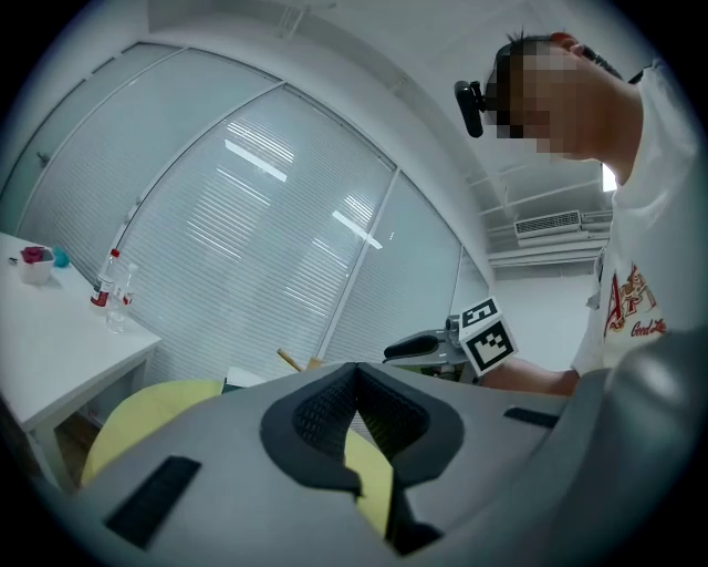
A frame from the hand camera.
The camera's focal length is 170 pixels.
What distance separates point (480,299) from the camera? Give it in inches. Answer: About 74.9 inches
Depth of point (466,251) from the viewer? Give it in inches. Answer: About 67.2 inches
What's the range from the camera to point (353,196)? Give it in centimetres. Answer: About 95.2 centimetres
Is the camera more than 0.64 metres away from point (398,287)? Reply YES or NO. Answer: YES
